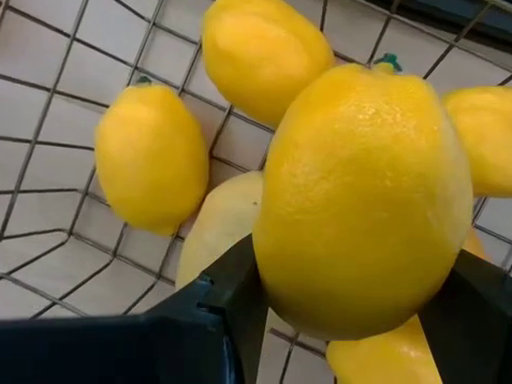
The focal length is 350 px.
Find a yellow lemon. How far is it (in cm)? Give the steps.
Pixel: (149, 146)
Opposite edges: (151, 85), (151, 231)
Span in the image = 231 - 85 = 146 px
Physical span ≈ 6.7 cm
Distance = focal length * physical span / span in the image = 350 * 6.7 / 146 = 16.1 cm
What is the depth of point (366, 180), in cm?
6.9
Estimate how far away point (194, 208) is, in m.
0.166
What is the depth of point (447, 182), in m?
0.071
